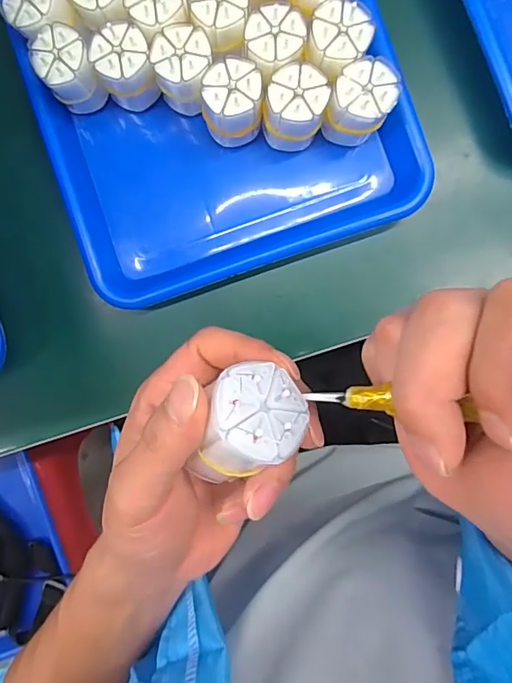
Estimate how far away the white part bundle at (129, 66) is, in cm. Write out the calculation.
Opposite edges: (105, 25), (146, 109)
True size ≈ 6.6 cm
Size in pixels = √((146 − 105)² + (109 − 25)²) = 93 px
Focal length ≈ 480 px
Depth = focal length × true size ÷ size in pixels = 480 × 6.6 ÷ 93 = 34.1 cm
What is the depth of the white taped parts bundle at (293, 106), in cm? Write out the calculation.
Opposite edges: (297, 61), (297, 151)
True size ≈ 6.1 cm
Size in pixels = 151 − 61 = 90 px
Depth = focal length × true size ÷ size in pixels = 480 × 6.1 ÷ 90 = 32.5 cm
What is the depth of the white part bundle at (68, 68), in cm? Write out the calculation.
Opposite edges: (46, 25), (86, 114)
True size ≈ 6.8 cm
Size in pixels = √((86 − 46)² + (114 − 25)²) = 98 px
Depth = focal length × true size ÷ size in pixels = 480 × 6.8 ÷ 98 = 33.3 cm
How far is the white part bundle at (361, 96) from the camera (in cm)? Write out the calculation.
Opposite edges: (385, 59), (326, 139)
True size ≈ 6.6 cm
Size in pixels = √((385 − 326)² + (139 − 59)²) = 99 px
Depth = focal length × true size ÷ size in pixels = 480 × 6.6 ÷ 99 = 32.0 cm
